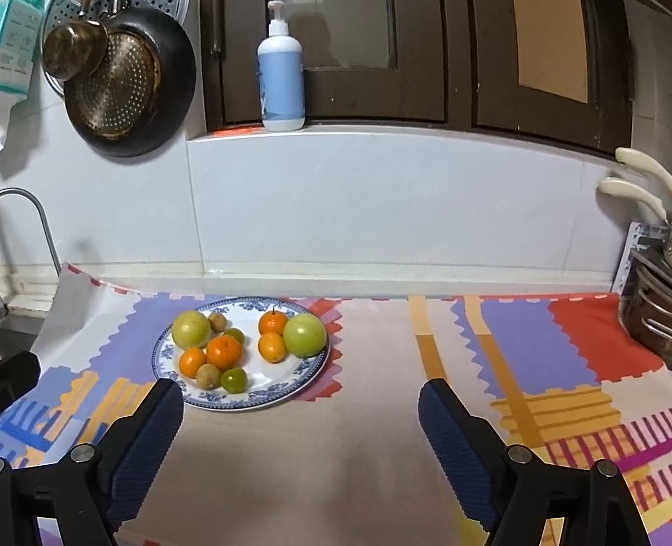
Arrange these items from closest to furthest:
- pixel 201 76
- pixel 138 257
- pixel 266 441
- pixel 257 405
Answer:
1. pixel 266 441
2. pixel 257 405
3. pixel 201 76
4. pixel 138 257

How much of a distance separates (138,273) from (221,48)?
1.261 ft

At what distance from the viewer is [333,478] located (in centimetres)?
25.8

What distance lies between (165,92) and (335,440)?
444 mm

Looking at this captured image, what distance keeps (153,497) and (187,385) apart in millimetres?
138

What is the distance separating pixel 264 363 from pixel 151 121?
343mm

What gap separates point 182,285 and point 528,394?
508 mm

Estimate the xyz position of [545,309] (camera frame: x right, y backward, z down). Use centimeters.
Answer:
(33.7, -48.3, 5.4)

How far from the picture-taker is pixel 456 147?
16.68 inches

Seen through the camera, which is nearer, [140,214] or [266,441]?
[266,441]

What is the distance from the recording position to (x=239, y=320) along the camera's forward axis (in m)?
0.464

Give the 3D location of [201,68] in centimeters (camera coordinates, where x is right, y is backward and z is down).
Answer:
(-19.4, -43.3, -31.4)

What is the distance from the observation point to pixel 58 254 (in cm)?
50.3

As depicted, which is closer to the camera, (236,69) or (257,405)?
(257,405)

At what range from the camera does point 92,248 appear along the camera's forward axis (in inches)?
19.58

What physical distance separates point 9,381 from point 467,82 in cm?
58.4

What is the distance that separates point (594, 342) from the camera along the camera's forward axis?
0.412 meters

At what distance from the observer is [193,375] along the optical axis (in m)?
0.350

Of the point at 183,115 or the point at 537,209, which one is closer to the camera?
the point at 183,115

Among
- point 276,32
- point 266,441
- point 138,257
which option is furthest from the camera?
point 138,257

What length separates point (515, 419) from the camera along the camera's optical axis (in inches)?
12.18

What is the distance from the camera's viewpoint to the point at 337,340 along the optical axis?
0.436m

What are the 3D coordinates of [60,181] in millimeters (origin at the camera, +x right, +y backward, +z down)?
(-463, -440, -163)
